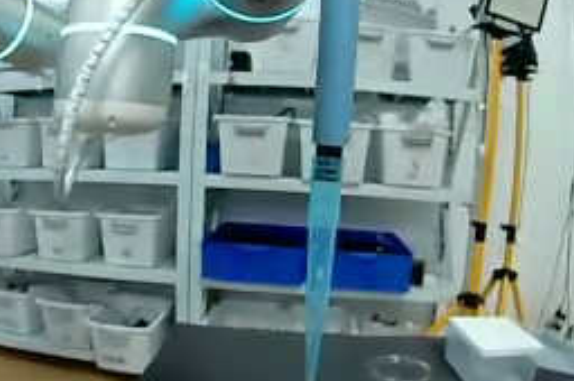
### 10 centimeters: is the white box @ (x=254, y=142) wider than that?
Yep

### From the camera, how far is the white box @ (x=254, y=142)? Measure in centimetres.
Its depth is about 180 centimeters.

